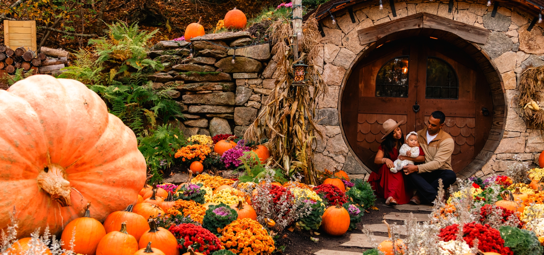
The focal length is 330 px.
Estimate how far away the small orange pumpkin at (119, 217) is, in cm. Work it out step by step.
Edge pixels: (110, 213), (137, 242)
Physical size ~ 28.2 cm
Apparent size = sqrt((137 - 110)**2 + (242 - 213)**2) = 40 px
Distance = focal length * physical size / apparent size = 330 * 28.2 / 40 = 232.7 cm
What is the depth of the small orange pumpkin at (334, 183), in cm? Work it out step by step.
Edge pixels: (323, 181), (345, 190)
Physical size ~ 33.0 cm
Apparent size = sqrt((345 - 323)**2 + (190 - 181)**2) = 24 px
Distance = focal length * physical size / apparent size = 330 * 33.0 / 24 = 453.8 cm
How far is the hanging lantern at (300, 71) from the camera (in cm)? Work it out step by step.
Edge pixels: (300, 60), (298, 86)
Physical size ~ 32.7 cm
Apparent size = sqrt((300 - 298)**2 + (86 - 60)**2) = 26 px
Distance = focal length * physical size / apparent size = 330 * 32.7 / 26 = 415.0 cm
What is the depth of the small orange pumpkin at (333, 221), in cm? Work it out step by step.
Edge pixels: (336, 204), (336, 235)
Physical size ~ 31.8 cm
Apparent size = 235 - 204 = 31 px
Distance = focal length * physical size / apparent size = 330 * 31.8 / 31 = 338.5 cm
